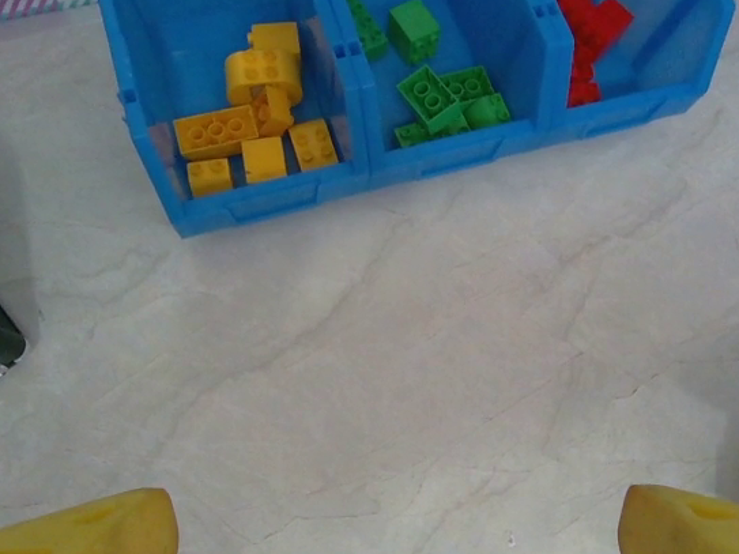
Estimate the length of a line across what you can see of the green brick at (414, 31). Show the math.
Physical size ≈ 4.3 cm
Opposite edges: (392, 43), (436, 21)
Apparent size = √((436 − 392)² + (43 − 21)²) = 49 px
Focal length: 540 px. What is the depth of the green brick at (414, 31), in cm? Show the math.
Depth = focal length × physical size ÷ apparent size = 540 × 4.3 ÷ 49 = 47.4 cm
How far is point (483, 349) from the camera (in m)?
0.44
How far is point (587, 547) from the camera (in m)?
0.41
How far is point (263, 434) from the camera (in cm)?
40.8
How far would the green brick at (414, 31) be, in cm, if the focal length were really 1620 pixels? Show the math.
Depth = focal length × physical size ÷ apparent size = 1620 × 4.3 ÷ 49 = 142.2 cm
